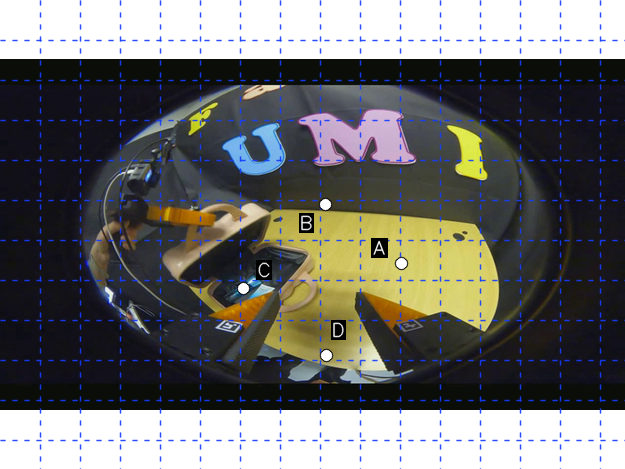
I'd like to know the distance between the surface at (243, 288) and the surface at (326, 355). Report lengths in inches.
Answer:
12.4
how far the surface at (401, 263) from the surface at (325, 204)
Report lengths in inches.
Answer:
18.8
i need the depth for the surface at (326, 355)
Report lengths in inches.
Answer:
8.7
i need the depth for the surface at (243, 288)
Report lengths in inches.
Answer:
15.4
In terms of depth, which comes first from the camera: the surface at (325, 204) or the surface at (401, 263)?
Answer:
surface at (401, 263)
